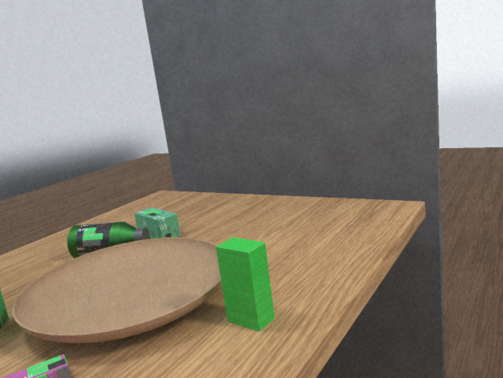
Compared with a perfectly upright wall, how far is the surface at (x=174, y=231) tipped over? Approx. 0 deg.
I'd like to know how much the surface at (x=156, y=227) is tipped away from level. Approx. 89 deg.
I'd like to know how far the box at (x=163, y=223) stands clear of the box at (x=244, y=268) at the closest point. Approx. 11.2 in.
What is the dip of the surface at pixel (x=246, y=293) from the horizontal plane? Approx. 90 deg.
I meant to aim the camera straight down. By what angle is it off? Approx. 76 deg.
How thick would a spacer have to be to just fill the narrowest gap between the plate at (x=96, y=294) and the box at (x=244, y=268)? Approx. 0.8 in.
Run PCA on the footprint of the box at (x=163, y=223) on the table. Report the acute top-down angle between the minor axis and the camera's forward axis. Approx. 48 deg.
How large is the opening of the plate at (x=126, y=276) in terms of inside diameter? Approx. 9.8 in.
